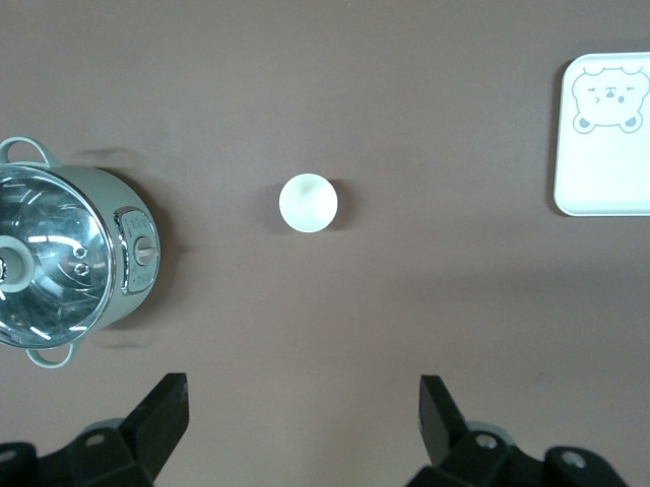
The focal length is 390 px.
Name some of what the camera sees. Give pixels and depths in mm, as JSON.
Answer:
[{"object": "cup", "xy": [307, 201], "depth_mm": 531}]

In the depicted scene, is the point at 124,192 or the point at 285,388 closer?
the point at 124,192

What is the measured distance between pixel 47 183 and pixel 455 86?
0.564 m

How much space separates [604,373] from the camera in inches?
23.80

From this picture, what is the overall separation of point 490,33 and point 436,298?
389 mm

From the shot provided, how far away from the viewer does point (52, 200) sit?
532 mm

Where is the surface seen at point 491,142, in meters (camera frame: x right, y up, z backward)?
(0.236, 0.153, -0.568)

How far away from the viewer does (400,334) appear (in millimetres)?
620

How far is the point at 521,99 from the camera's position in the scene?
1.826 feet

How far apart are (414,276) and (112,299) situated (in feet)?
1.401

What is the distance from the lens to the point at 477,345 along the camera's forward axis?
61.3cm

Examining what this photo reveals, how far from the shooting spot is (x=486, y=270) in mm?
595

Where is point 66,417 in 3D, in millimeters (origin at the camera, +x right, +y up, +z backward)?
(-461, -299, -687)

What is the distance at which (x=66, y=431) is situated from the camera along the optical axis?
0.691 metres

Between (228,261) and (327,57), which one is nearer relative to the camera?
(327,57)

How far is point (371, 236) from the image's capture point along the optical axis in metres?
0.601

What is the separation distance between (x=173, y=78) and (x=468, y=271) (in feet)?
1.749
